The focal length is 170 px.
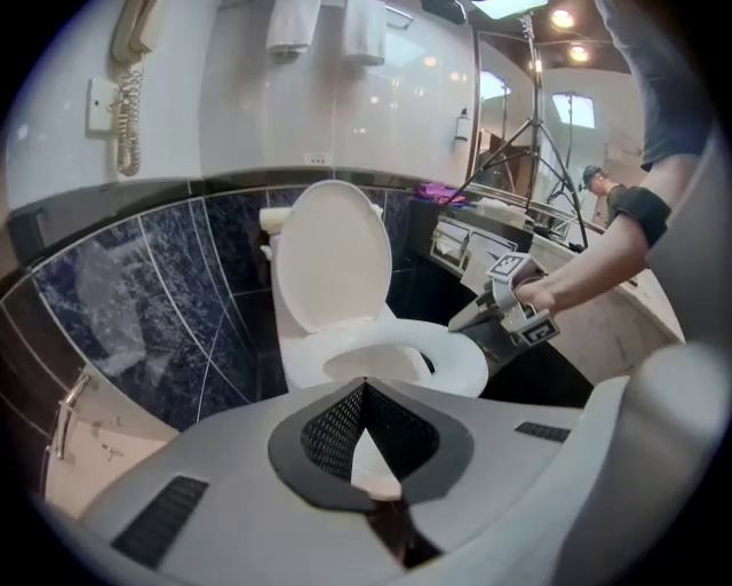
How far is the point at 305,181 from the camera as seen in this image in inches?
21.10

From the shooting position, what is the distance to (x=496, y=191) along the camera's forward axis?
70.9 centimetres

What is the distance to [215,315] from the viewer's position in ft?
1.56

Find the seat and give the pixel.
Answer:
(458, 361)

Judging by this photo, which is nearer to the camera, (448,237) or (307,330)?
(307,330)

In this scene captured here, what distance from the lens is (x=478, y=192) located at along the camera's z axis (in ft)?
2.48

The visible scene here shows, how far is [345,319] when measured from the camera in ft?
1.89

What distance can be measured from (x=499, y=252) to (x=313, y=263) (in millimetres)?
538

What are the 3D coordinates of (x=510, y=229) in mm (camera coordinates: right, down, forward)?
(396, -163, 368)

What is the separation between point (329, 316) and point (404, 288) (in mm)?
590

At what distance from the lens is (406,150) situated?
0.59 meters

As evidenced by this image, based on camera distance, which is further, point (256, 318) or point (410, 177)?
point (256, 318)

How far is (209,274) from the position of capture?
1.540 feet

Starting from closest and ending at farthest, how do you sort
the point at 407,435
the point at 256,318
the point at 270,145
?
the point at 407,435 < the point at 270,145 < the point at 256,318

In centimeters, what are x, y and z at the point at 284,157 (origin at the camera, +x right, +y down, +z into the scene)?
(-26.5, -44.5, 46.5)

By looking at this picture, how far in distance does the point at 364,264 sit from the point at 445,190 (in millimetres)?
538

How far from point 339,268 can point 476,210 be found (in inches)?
26.29

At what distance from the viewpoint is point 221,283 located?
0.56m
